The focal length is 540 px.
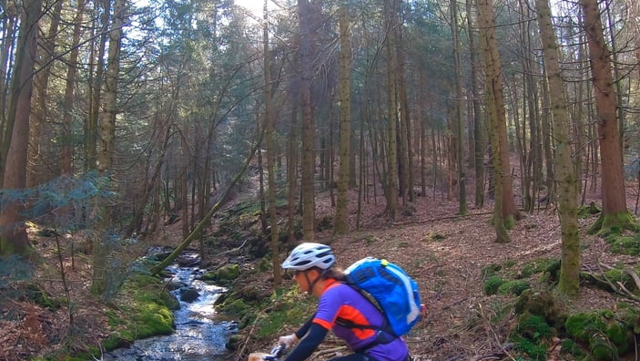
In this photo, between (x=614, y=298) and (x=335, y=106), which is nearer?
(x=614, y=298)

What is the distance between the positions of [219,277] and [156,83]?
328 inches

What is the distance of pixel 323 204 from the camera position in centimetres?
2675

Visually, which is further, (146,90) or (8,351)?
(146,90)

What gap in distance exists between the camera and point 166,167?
30641 millimetres

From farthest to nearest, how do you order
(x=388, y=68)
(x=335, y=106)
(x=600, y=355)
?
(x=335, y=106), (x=388, y=68), (x=600, y=355)

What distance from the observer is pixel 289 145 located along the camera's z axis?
76.1 ft

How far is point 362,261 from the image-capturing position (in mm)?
3953

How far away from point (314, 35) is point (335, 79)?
5098mm

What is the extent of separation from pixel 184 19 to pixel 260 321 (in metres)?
9.03

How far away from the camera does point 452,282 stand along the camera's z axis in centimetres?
1114

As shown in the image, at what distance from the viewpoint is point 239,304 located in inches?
605

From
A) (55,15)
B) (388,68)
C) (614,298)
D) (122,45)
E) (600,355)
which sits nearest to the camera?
(600,355)

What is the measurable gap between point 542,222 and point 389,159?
6.68 meters

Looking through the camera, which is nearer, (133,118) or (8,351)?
(8,351)

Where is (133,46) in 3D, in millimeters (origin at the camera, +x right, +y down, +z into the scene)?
(-5442, -3875, 15617)

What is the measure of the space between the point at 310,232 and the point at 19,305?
9129 millimetres

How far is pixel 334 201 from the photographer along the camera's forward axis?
2633 cm

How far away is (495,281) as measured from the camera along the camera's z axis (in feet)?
32.4

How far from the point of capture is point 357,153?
34831mm

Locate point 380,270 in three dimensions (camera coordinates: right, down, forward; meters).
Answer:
(0.43, 0.64, 3.83)

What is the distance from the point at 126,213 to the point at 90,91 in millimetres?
12599

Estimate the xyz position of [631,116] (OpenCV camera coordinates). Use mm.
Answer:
(16917, -3454, 30306)
